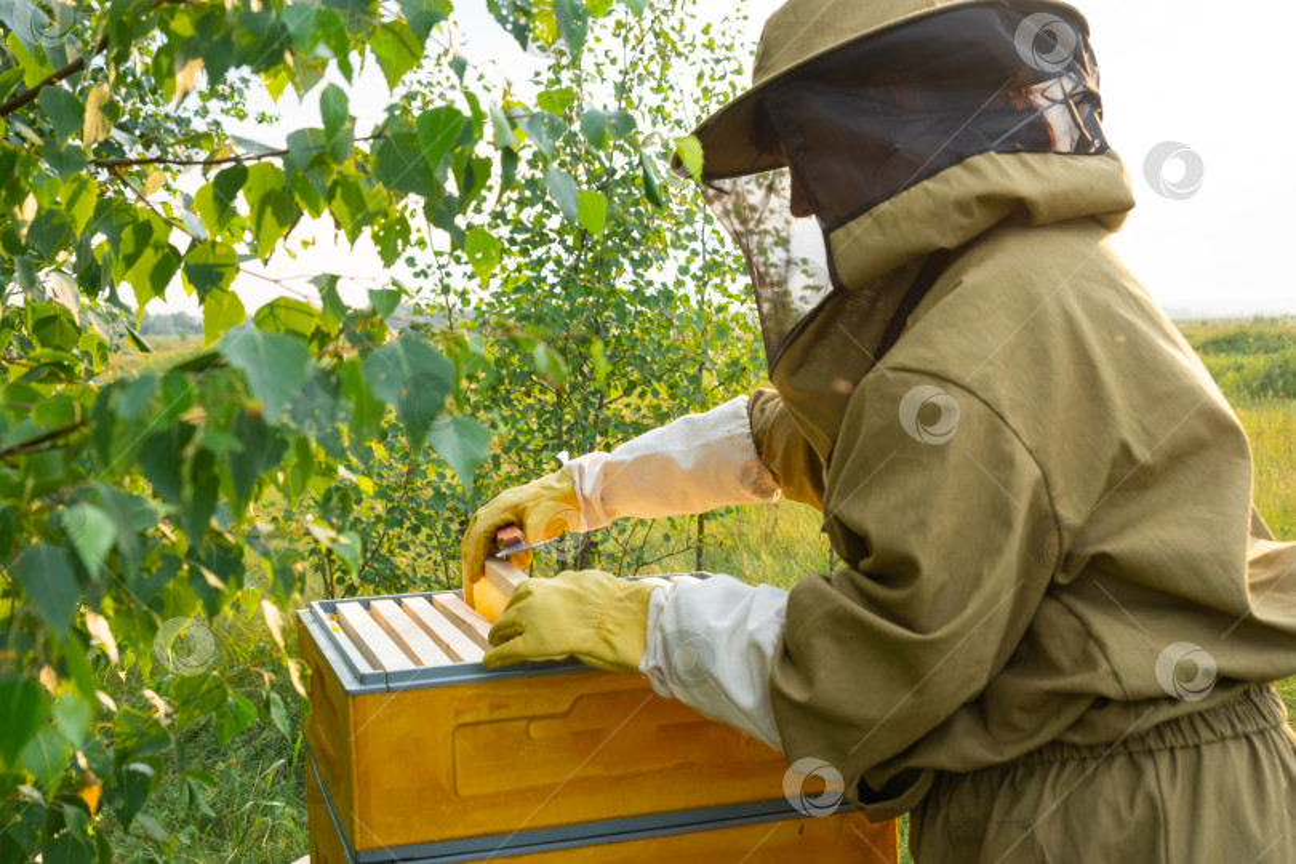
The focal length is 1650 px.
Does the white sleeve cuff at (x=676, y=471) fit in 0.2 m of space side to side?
yep
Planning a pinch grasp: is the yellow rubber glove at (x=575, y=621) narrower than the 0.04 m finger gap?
nope
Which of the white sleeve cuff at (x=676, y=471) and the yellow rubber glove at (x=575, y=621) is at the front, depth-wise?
yellow rubber glove
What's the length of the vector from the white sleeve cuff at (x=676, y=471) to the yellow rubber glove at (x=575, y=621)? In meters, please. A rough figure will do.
0.6
